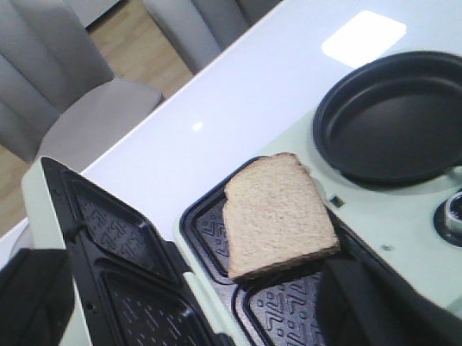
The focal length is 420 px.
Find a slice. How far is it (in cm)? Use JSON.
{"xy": [277, 221], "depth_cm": 42.0}
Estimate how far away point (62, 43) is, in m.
1.42
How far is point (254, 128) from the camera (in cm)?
62.0
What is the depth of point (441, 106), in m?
0.43
